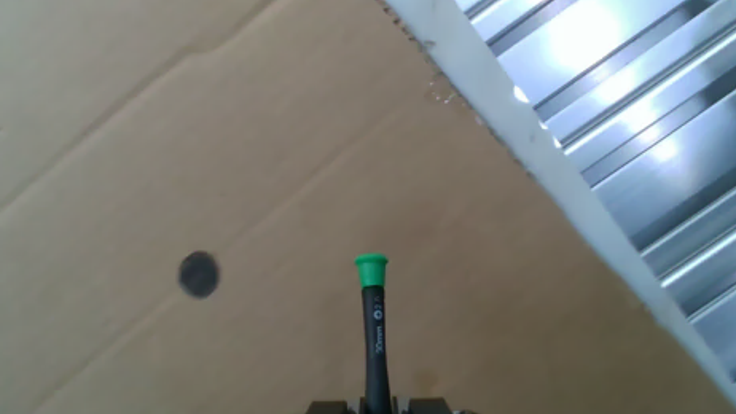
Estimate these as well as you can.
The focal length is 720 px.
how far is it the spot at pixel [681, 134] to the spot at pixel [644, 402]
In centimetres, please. Somewhere around 13.0 cm.
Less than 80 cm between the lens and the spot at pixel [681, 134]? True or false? true
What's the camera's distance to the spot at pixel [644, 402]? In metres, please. Roughly 0.339 m from the viewpoint.
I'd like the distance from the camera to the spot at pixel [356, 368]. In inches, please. It's roughly 13.7 in from the lens.
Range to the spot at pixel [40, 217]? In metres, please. About 0.361 m from the camera.
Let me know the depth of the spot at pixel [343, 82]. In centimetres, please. The spot at pixel [343, 82] sits about 35.0 cm away.
